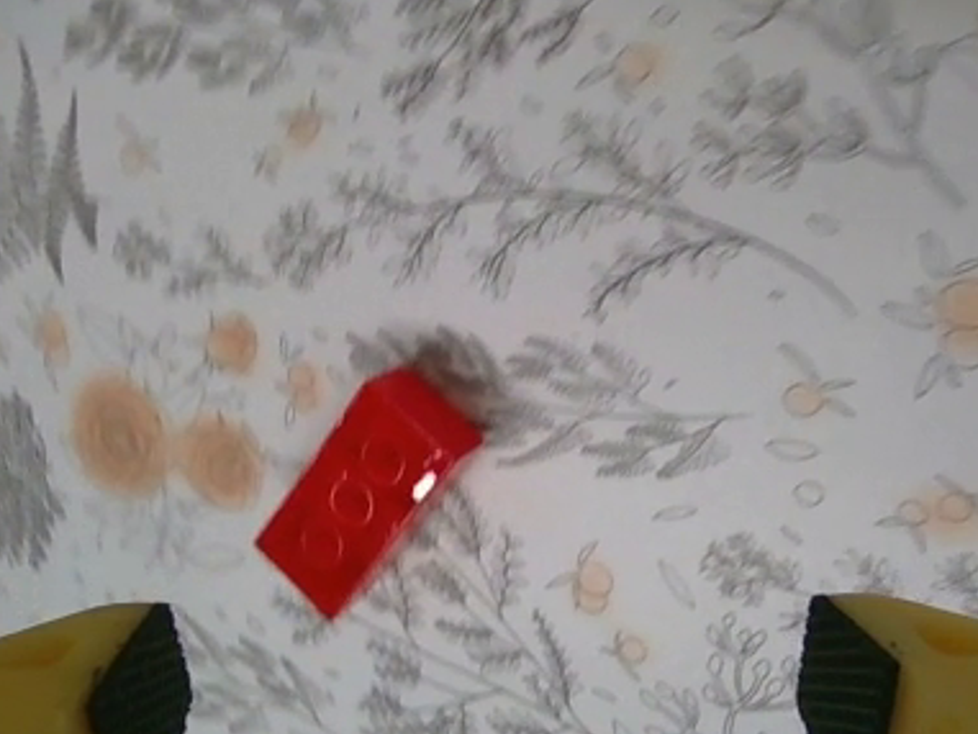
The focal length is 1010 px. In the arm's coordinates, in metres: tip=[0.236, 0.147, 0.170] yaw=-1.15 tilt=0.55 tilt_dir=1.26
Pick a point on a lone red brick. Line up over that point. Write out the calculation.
Lone red brick: pixel (368, 488)
Spot straight below the gripper: (764, 359)
Offset right in the picture ≈ -0.097 m
Offset up in the picture ≈ -0.036 m
Picture right, in the arm's axes = (cos(yaw), sin(yaw)) = (cos(-1.15), sin(-1.15)) = (0.408, -0.913)
Picture up, in the arm's axes = (-sin(yaw), cos(yaw)) = (0.913, 0.408)
Move = offset right × picture right + offset up × picture up = -0.097 × (0.408, -0.913) + (-0.036) × (0.913, 0.408) = (-0.072, 0.074) m
New position = tip + move = (0.236, 0.147) + (-0.072, 0.074) = (0.164, 0.221) m
Length of the move = √((-0.072)² + 0.074²) = 0.103 m
Lined up before moving (within 0.02 m)? 0.103 ≥ 0.02, so no
